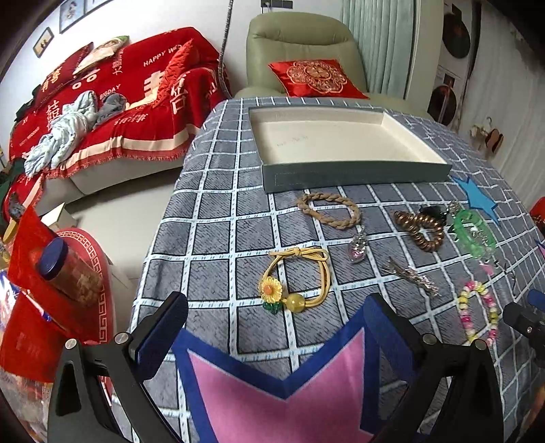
Prompt: Which is the more distant of pixel <403, 333> and pixel <346, 231>?
Response: I'd go with pixel <346, 231>.

Prompt: I want to know how far pixel <186, 247> is from the checked cloth @ <217, 238>. Round it.
Response: Close to 0.03 m.

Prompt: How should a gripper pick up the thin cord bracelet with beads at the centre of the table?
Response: Pinch it gently by the beads.

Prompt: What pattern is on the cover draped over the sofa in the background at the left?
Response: The cover bears scattered pale floral motifs and has a striped, fringed border.

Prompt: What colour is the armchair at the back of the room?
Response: The armchair is pale green.

Prompt: Am I right that pixel <300, 71> is closer to the camera than pixel <222, 108>, or not? Return a boolean.
Response: False

Prompt: the checked cloth @ <217, 238> further than 0.09 m from cam
Return a boolean.
Response: True

